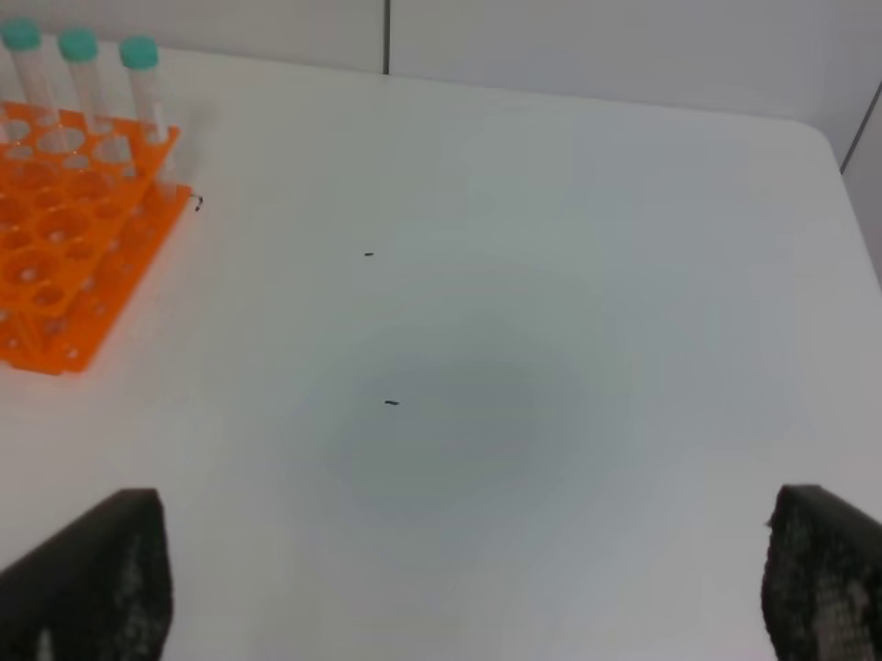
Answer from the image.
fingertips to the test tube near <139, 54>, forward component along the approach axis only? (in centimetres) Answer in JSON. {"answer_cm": 40.2}
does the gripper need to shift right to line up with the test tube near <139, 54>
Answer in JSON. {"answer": false}
